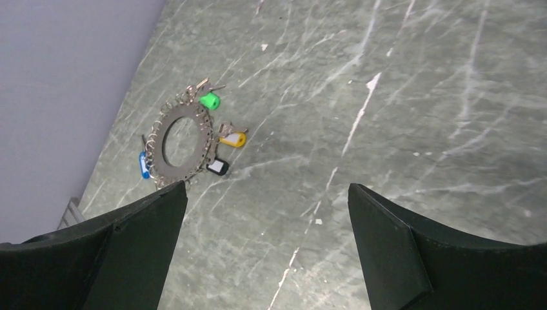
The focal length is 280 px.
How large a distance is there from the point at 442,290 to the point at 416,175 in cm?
22.2

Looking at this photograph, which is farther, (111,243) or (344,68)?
(344,68)

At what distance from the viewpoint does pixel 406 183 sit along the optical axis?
0.882ft

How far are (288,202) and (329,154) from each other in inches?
2.93

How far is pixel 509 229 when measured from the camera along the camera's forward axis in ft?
0.73

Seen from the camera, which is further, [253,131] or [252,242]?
[253,131]

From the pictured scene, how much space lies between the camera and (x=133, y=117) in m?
0.56

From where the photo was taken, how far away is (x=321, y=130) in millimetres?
330

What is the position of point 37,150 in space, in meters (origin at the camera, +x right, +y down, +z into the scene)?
(-0.466, -0.007, 0.534)

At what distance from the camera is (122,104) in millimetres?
596

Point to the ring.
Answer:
[181, 140]

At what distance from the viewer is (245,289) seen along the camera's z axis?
1.113ft

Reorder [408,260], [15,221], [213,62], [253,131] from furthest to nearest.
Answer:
[15,221] → [213,62] → [253,131] → [408,260]

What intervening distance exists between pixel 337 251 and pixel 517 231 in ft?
0.50

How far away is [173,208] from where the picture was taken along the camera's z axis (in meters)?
0.13

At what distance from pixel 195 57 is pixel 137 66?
213 mm

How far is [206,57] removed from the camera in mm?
474

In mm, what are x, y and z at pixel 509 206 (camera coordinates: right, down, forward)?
(188, 43, 224)
